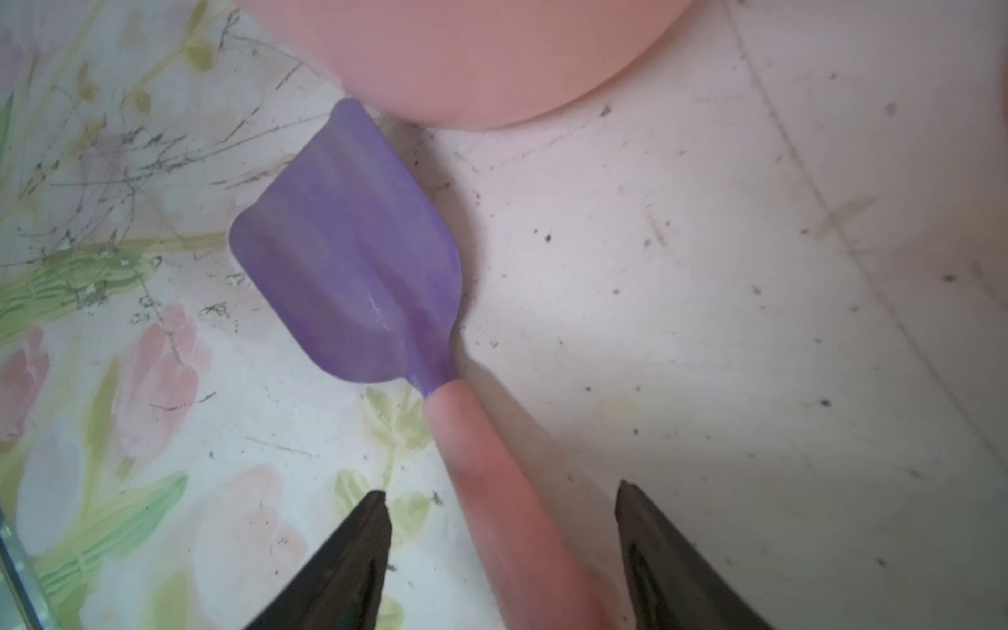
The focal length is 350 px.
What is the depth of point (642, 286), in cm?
11.0
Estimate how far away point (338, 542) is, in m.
0.07
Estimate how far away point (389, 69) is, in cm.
9.5
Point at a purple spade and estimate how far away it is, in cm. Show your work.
Position in the image: (344, 250)
Endpoints: (288, 166), (441, 383)
Size in the image = √((441 - 288)² + (383 - 166)²) = 266 px
Physical size ≈ 9.7 cm
Distance = focal length × physical size / size in the image = 350 × 9.7 / 266 = 12.8 cm
